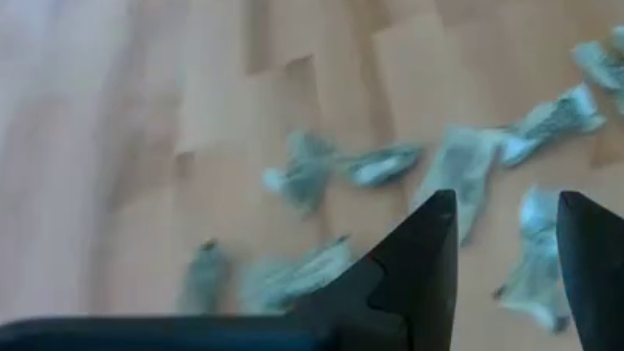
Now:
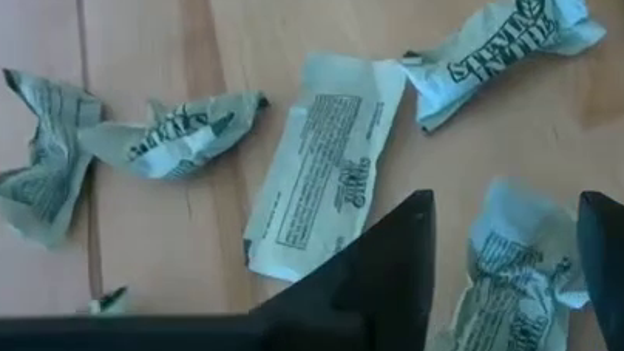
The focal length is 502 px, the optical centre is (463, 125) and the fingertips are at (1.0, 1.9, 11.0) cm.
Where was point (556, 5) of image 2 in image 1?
[579, 105]
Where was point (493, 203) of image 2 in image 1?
[530, 199]
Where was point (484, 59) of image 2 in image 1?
[541, 131]
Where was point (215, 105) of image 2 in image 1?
[397, 147]
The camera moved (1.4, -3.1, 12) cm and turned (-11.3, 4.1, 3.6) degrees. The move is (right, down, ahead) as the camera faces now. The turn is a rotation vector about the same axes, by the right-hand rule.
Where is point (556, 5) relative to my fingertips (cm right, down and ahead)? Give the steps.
In image 1: (579, 105)
Lens distortion: small, but the shift is too small to rely on once the turn is undone
Depth ≈ 12.7 cm
Right of the camera = (x - centre x) * depth / focal length = (556 - 463) * 12.7 / 502 = 2.4 cm
Down from the camera = (y - centre y) * depth / focal length = (5 - 125) * 12.7 / 502 = -3.0 cm
Offset = (right, down, depth) - fingertips = (2.4, -3.0, 12.7) - (1.0, 1.9, 11.0) = (1.4, -4.9, 1.7) cm
Between the fingers? no
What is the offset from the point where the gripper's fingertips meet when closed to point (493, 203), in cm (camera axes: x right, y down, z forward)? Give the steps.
In image 1: (530, 199)
Lens distortion: small
Without the rotation = (530, 199) rotated by (11.3, -4.1, -3.6) degrees = (495, 96)
Disparity in y = 96 - 203 = -107 px
Pixels from centre = 96 - 125 = -29 px
Depth = (focal length * move down - pixels from centre * move ahead) / disparity = (502 * (-3.1) - (-29) * 12) / (-107) = (-1556.2 - (-348)) / (-107) = -1208.2 / (-107) = 11.3 cm
Right of the camera = (x - centre x) * depth / focal length = (493 - 463) * 11.3 / 502 = 0.7 cm
Down from the camera = (y - centre y) * depth / focal length = (203 - 125) * 11.3 / 502 = 1.8 cm
Offset = (right, down, depth) - fingertips = (0.7, 1.8, 11.3) - (1.0, 1.9, 11.0) = (-0.3, -0.1, 0.3) cm
Between the fingers? yes
